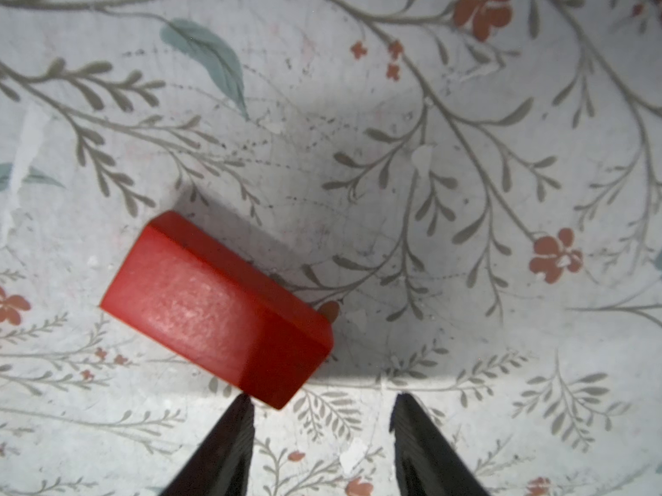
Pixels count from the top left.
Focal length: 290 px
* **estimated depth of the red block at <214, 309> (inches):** 3
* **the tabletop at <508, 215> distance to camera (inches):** 4
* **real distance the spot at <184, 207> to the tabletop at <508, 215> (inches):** 4
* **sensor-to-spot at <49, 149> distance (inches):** 3
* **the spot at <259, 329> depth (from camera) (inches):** 3
